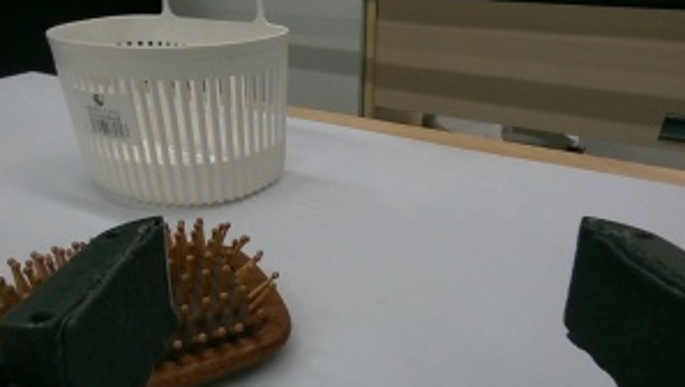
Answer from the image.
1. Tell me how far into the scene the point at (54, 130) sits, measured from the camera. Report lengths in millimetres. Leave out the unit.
450
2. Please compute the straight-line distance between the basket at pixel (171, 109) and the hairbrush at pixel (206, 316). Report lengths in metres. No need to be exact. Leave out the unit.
0.14
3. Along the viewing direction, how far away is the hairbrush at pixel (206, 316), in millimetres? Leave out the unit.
184
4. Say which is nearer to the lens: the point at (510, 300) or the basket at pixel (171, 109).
point at (510, 300)
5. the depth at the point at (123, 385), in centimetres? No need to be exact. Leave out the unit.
7
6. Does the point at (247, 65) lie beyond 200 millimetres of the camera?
Yes.
